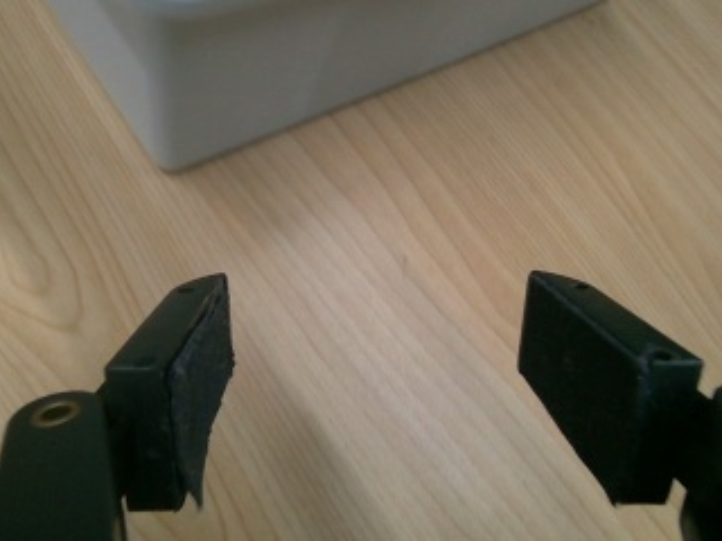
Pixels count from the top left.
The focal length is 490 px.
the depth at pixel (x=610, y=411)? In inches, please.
3.0 inches
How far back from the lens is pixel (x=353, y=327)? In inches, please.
6.5 inches
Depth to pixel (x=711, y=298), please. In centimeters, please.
22.9 centimeters
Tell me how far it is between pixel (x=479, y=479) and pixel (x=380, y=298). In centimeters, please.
6.7 centimeters
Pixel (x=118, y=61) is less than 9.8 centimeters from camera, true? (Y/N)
N
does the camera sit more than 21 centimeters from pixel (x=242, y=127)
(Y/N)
N
